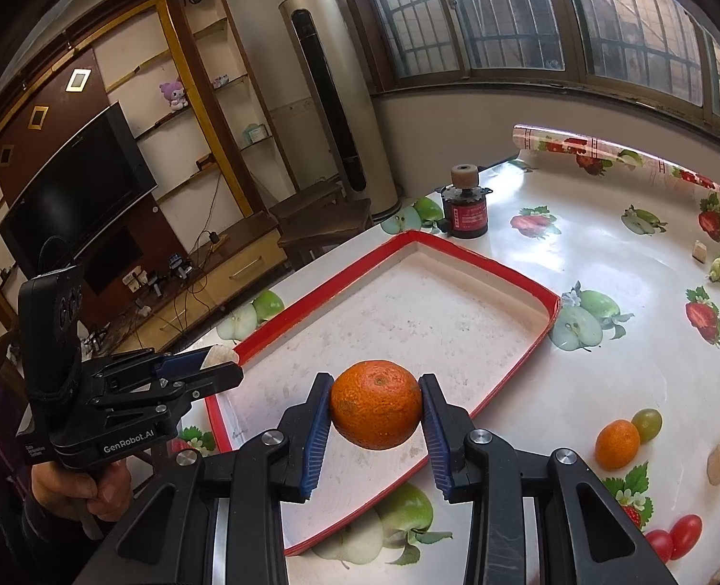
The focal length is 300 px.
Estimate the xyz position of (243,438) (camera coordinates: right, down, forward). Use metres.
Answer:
(-0.109, 0.133, 0.234)

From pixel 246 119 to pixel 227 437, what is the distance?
203.1 cm

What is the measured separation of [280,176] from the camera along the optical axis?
6.382ft

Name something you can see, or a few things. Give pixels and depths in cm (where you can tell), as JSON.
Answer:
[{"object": "chunk", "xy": [219, 354], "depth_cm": 19.4}, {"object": "large orange", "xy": [376, 409], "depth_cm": 9.6}, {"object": "green grape", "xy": [647, 424]}]

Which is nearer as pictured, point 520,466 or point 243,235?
point 520,466

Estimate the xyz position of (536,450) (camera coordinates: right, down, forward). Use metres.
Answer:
(0.123, 0.110, 0.157)

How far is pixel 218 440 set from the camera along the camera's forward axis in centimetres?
20.5

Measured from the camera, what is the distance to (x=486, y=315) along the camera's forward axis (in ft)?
0.84

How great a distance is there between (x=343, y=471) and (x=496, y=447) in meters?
0.16

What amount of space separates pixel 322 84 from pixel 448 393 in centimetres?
188.2

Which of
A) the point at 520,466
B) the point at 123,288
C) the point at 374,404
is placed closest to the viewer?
the point at 520,466

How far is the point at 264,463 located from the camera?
6.3 cm

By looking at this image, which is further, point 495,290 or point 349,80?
point 349,80

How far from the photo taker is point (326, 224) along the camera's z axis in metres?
1.18

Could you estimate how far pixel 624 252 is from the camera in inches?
9.93

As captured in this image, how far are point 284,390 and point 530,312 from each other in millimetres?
245

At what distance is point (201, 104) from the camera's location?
1.38 m

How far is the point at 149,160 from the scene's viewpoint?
1.42 m
